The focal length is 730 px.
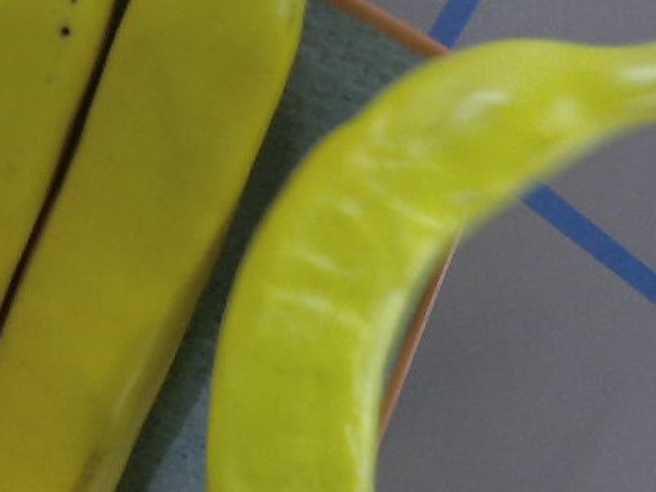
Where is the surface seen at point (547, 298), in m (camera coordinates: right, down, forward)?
(0.082, 0.020, 0.282)

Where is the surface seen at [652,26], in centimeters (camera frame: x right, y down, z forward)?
(11.9, -8.1, 27.9)

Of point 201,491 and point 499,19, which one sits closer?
point 201,491

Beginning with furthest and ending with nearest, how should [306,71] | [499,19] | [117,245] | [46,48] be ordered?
[499,19], [306,71], [117,245], [46,48]

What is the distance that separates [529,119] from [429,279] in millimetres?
49

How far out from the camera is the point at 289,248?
12.8 cm

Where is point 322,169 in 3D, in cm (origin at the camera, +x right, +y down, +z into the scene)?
(-0.1, -1.4, 13.6)

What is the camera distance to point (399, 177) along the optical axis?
0.437 feet

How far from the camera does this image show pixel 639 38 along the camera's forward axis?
0.278 meters

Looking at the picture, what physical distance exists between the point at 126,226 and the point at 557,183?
0.181 meters

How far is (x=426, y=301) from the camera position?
0.594 ft

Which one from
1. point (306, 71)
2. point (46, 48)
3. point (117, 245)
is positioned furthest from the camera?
point (306, 71)

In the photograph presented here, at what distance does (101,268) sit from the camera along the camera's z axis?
14.3cm

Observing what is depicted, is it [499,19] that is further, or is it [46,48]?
[499,19]

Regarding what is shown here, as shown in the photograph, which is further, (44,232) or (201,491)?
(201,491)

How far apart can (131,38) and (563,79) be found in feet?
0.273

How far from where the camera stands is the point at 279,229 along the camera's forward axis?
5.20 inches

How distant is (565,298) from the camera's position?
0.286 meters

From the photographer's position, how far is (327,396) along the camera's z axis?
0.124 meters

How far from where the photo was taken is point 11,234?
5.29 inches

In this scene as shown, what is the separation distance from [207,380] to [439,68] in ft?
0.312

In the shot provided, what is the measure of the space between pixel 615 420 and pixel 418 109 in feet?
0.718
